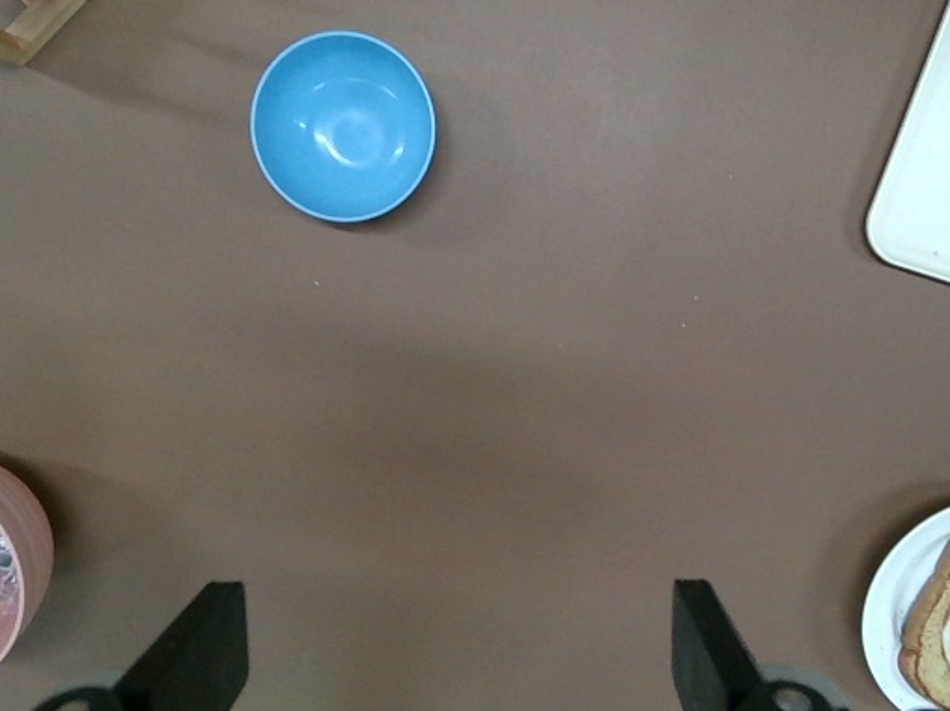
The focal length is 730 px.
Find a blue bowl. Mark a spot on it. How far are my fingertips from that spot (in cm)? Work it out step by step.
Where the fingertips would meet: at (462, 594), depth ≈ 16.4 cm
Blue bowl: at (342, 118), depth ≈ 55.3 cm
Forward = object depth - fingertip depth = 55.3 - 16.4 = 38.9 cm
Right of the fingertips ≈ -11.6 cm
Down from the fingertips ≈ -21.8 cm
Straight-line distance = sqrt(forward^2 + right^2 + down^2) = sqrt(38.9^2 + (-11.6)^2 + (-21.8)^2) = 46.1 cm
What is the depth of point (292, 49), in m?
0.51
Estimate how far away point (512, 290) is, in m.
0.58
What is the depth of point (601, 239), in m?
0.58
